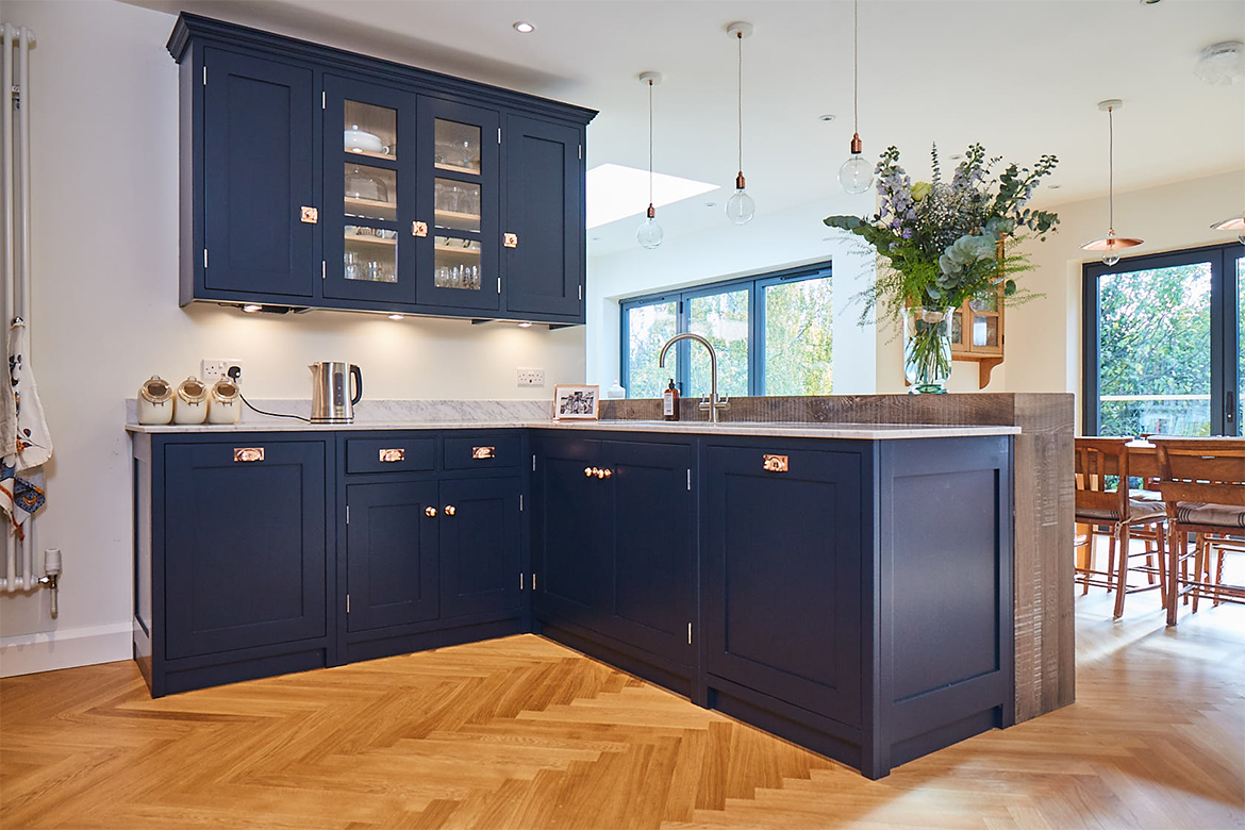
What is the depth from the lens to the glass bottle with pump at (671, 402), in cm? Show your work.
Opposite edges: (671, 379), (670, 421)
True size parallel to the image plane ≈ 18.0 cm
Apparent size = √((671 - 670)² + (421 - 379)²) = 42 px
Focal length ≈ 820 px
Depth = focal length × true size / apparent size = 820 × 18.0 / 42 = 351.4 cm
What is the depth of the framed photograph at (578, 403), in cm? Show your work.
Opposite edges: (553, 403), (598, 403)
True size parallel to the image plane ≈ 21.6 cm
Apparent size = 598 - 553 = 45 px
Depth = focal length × true size / apparent size = 820 × 21.6 / 45 = 393.6 cm
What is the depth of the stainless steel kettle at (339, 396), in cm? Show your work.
Opposite edges: (335, 361), (335, 423)
True size parallel to the image plane ≈ 25.1 cm
Apparent size = 423 - 361 = 62 px
Depth = focal length × true size / apparent size = 820 × 25.1 / 62 = 332.0 cm
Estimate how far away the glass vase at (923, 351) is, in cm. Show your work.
Opposite edges: (921, 307), (921, 394)
True size parallel to the image plane ≈ 28.0 cm
Apparent size = 394 - 307 = 87 px
Depth = focal length × true size / apparent size = 820 × 28.0 / 87 = 263.9 cm
